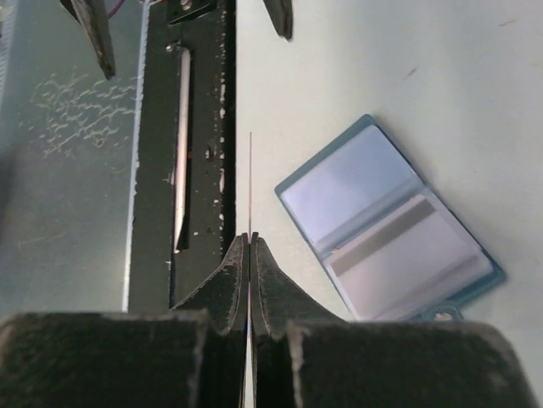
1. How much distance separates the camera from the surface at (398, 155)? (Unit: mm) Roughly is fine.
283 millimetres
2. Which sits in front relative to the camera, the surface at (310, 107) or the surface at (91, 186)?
the surface at (310, 107)
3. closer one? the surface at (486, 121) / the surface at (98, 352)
the surface at (98, 352)
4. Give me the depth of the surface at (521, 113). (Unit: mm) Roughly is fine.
263 millimetres
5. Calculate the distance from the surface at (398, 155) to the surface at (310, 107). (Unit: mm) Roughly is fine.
98 millimetres
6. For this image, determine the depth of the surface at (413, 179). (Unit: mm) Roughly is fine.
277 millimetres
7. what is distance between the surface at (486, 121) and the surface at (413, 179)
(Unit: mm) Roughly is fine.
66 millimetres
